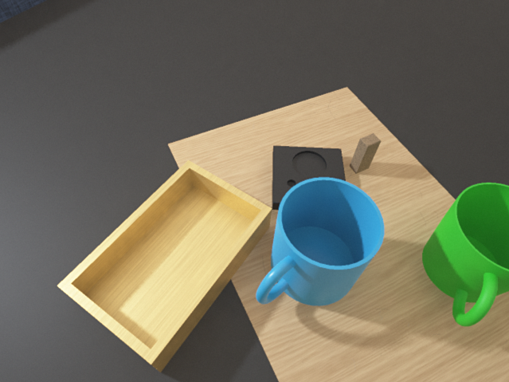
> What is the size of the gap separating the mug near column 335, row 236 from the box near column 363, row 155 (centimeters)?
About 9.1 centimetres
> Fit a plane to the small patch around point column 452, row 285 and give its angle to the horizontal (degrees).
About 84 degrees
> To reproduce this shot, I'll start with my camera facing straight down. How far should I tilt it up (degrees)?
About 35 degrees
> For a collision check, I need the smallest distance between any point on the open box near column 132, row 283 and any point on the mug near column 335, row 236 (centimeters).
About 1.6 centimetres
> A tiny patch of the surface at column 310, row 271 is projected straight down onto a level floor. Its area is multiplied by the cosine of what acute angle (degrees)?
About 90 degrees
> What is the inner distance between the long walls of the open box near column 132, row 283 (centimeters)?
About 9.4 centimetres
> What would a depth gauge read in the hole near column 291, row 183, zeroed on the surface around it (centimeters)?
About 0.5 centimetres
